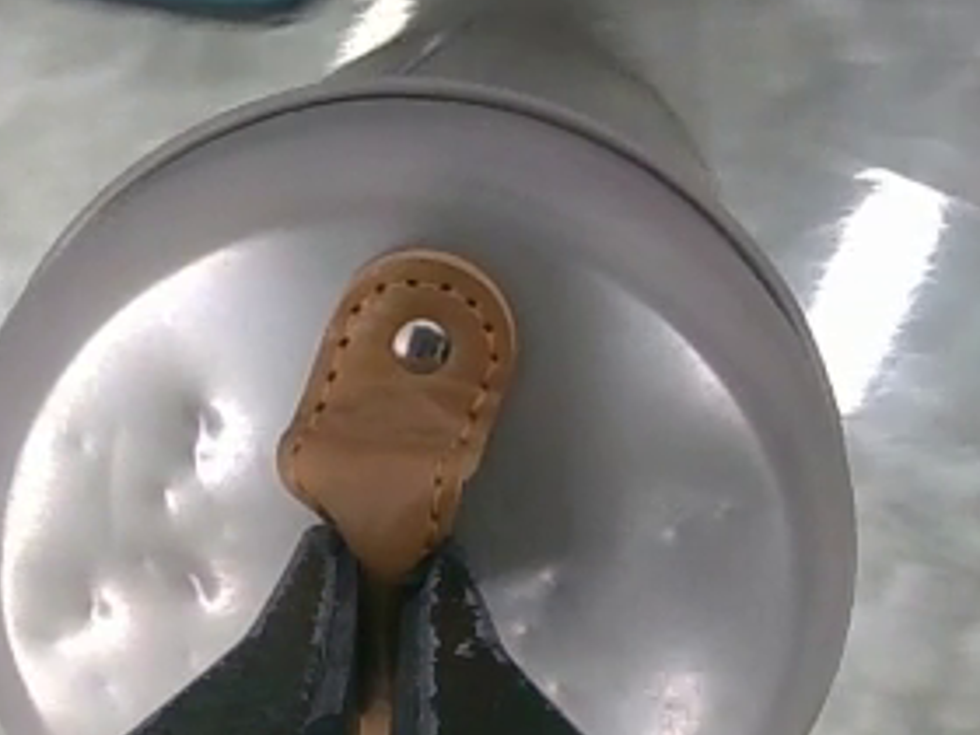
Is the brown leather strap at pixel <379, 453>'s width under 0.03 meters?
yes

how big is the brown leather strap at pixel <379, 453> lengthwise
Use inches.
1.2 inches

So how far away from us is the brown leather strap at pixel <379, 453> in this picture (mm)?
133 millimeters

